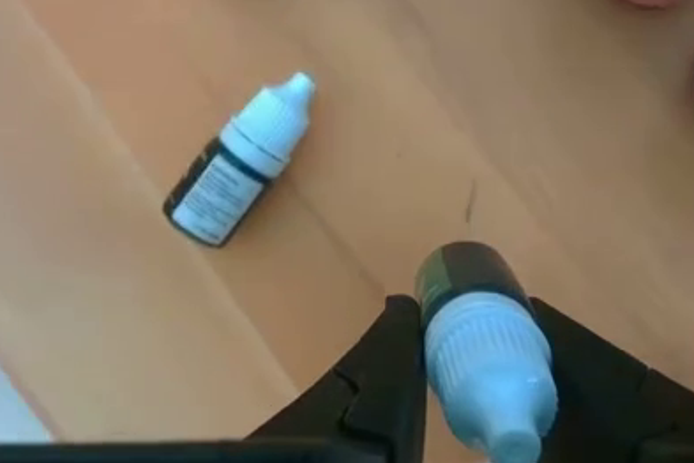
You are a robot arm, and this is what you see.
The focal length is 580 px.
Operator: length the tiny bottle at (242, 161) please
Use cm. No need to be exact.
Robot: 5 cm
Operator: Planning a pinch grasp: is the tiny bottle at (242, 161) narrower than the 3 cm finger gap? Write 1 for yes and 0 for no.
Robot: 1
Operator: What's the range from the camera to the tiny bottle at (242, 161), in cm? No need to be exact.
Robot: 14 cm
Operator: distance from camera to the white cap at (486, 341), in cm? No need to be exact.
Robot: 8 cm
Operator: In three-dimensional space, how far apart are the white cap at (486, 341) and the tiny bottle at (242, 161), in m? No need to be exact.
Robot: 0.08 m
